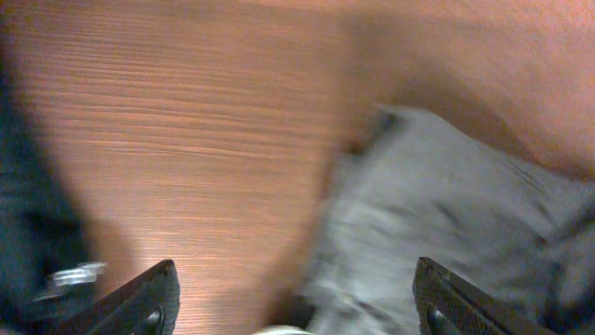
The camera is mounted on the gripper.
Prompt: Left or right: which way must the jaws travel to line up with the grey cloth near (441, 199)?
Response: Right

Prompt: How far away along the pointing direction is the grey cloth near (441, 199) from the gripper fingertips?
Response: 0.127 m

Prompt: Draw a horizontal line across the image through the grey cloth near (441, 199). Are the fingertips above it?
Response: No

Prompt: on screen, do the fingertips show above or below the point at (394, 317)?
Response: Above

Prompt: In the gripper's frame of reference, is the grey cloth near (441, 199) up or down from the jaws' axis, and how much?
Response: Down 0.051 m

